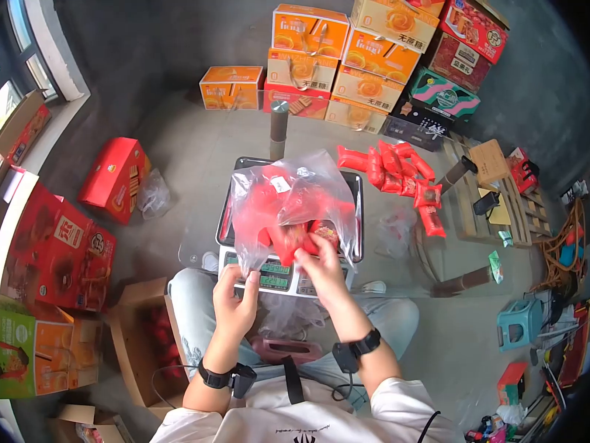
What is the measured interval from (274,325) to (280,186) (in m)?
0.644

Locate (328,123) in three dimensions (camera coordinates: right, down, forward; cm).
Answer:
(24.5, -68.0, 147.4)

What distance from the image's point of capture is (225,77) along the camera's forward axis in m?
1.216

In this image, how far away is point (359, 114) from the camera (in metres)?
1.342

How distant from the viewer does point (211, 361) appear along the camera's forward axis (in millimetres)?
306

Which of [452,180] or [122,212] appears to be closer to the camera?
[122,212]

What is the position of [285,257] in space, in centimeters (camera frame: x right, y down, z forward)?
(-1.7, 6.5, 40.4)

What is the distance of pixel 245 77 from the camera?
123.4 centimetres

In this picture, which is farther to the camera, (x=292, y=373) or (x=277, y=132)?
(x=277, y=132)

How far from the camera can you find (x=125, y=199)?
94.9cm

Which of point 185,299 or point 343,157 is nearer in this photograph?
point 185,299

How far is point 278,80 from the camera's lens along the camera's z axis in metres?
1.193

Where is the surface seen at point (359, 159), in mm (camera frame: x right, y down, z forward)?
(219, -206, 722)

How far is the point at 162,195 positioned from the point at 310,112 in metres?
1.066

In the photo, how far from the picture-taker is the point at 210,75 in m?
1.236

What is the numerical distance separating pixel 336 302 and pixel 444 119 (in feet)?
4.970

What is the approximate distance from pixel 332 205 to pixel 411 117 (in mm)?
1315

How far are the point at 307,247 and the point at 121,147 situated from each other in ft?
3.663

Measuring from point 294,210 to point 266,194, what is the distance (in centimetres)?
7.5

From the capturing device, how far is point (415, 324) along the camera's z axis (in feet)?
1.687

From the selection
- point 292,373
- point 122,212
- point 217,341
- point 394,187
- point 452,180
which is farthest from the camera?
point 452,180

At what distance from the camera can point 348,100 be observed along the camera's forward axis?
1.251 metres

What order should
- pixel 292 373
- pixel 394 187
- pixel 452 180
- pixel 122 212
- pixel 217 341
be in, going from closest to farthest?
pixel 217 341, pixel 292 373, pixel 394 187, pixel 122 212, pixel 452 180
